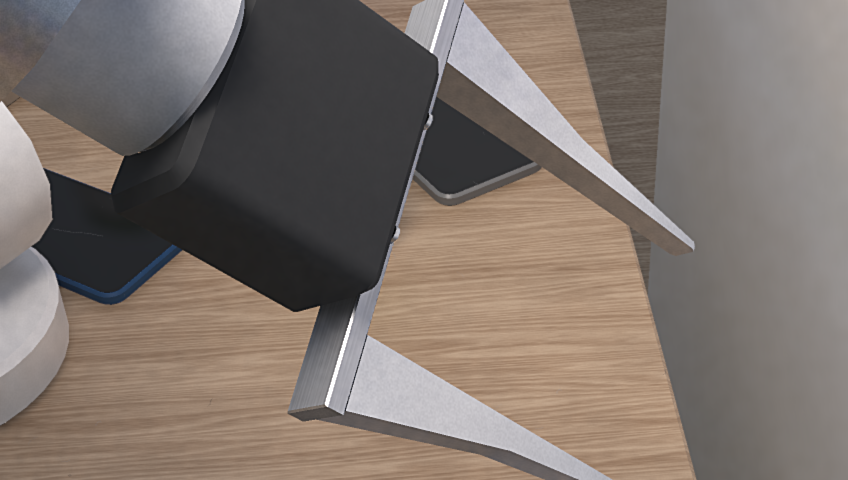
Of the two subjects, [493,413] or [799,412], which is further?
[799,412]

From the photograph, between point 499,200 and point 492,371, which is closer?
point 492,371

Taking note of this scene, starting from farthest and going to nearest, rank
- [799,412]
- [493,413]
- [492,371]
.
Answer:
[799,412] → [492,371] → [493,413]

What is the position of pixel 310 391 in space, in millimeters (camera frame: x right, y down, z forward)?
(-28, 37, 351)

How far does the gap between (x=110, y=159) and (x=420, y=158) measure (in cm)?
19.2

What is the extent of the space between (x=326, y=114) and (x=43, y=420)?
41.2 cm

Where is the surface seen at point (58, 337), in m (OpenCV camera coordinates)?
(-0.185, 0.049, 0.726)

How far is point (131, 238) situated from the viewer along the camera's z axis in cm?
80.4

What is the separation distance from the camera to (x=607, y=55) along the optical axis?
8.693 feet

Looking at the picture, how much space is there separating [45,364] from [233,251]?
40.1 centimetres

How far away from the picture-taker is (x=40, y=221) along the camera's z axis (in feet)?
2.313

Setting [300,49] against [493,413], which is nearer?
[300,49]

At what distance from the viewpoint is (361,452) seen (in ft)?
2.229

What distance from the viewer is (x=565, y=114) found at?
0.896 meters

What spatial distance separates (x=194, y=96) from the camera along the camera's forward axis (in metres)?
0.322

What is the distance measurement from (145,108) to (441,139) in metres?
0.551

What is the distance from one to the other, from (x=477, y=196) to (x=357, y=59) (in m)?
0.478

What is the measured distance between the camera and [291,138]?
339 millimetres

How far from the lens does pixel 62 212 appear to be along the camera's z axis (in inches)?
32.53

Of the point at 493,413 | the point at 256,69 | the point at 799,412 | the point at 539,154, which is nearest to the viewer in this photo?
the point at 256,69

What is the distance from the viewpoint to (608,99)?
8.313ft

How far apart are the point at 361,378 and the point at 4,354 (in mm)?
390

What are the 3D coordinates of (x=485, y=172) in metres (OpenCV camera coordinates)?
(0.036, -0.039, 0.838)
